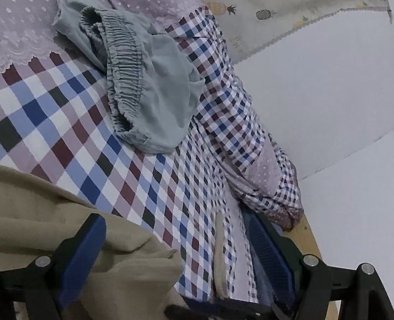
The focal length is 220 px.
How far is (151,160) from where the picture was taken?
0.386 metres

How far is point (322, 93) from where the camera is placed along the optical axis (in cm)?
125.4

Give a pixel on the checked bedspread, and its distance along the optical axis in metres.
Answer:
(37, 124), 0.160 metres

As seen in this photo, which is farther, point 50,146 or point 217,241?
point 217,241

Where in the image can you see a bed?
(13, 124)

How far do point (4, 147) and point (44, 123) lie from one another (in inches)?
2.34

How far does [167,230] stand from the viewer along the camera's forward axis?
33.8 centimetres

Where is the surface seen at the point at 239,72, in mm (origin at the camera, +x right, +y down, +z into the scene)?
(255, -504, 1188)

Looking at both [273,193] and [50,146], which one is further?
[273,193]

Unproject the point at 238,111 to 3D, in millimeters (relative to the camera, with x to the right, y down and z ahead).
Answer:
(164, -188, 832)

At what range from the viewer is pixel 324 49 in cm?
108.5

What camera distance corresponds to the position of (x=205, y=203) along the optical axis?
0.574 m

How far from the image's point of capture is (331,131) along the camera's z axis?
1.418 metres

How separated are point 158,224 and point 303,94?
4.322ft

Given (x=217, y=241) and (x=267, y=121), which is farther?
(x=267, y=121)

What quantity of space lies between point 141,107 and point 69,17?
19.3 centimetres

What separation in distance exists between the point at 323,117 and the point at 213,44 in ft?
3.512

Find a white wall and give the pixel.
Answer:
(339,82)

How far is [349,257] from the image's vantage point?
1020 millimetres

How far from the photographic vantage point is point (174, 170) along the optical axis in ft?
1.521
